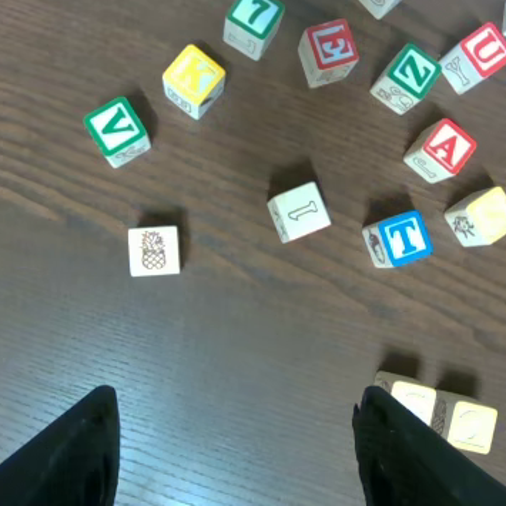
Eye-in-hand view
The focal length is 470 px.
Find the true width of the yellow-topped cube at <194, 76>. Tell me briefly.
Maybe 3.4 cm.

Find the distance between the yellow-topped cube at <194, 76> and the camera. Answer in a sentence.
It's 29.6 cm away.

